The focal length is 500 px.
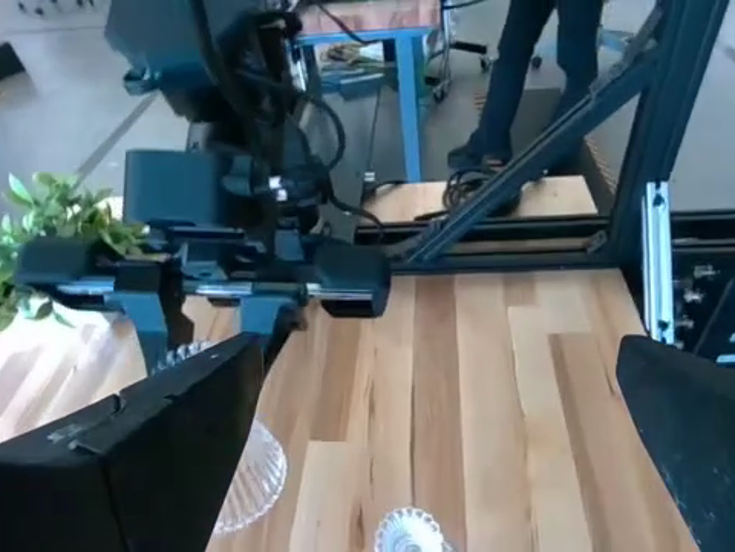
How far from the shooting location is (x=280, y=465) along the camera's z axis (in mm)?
297

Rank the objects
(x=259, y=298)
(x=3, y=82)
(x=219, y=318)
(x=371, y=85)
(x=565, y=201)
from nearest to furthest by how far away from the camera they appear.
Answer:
(x=259, y=298) → (x=219, y=318) → (x=565, y=201) → (x=371, y=85) → (x=3, y=82)

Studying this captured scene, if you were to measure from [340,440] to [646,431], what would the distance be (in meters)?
0.37

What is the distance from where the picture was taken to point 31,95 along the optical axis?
3526 millimetres

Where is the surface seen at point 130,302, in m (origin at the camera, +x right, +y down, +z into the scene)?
(-0.121, 0.014, 0.261)

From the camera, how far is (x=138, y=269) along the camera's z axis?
0.27m

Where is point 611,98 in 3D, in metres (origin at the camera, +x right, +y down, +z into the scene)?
(0.211, -0.153, 0.414)

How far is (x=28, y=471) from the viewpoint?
51mm

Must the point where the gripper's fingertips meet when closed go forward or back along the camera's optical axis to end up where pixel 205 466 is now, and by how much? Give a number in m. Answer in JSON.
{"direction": "back", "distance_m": 0.025}

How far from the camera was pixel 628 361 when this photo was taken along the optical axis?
0.330 ft

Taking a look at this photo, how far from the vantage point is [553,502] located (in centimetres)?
37.2

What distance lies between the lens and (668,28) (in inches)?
14.89

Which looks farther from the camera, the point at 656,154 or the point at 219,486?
the point at 656,154

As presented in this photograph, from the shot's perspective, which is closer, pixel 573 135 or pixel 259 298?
pixel 259 298

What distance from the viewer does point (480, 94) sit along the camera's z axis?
273.0 centimetres

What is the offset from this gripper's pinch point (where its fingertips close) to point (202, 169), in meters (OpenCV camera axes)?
(-0.088, -0.066, 0.111)

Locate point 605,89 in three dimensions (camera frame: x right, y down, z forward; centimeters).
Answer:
(20.5, -16.0, 41.3)

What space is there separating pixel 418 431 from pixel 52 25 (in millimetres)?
5407

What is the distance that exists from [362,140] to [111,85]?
7.230ft

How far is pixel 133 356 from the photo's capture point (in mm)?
538

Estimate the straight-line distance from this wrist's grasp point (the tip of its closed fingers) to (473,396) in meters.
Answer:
0.36

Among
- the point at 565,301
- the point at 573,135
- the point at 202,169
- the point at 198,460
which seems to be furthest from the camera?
the point at 565,301

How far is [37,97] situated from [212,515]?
425.0cm

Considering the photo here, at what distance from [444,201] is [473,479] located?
37.2 centimetres

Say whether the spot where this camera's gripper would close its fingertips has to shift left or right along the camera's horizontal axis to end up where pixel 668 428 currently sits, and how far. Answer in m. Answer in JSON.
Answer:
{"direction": "right", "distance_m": 0.038}

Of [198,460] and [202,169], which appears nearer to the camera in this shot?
[198,460]
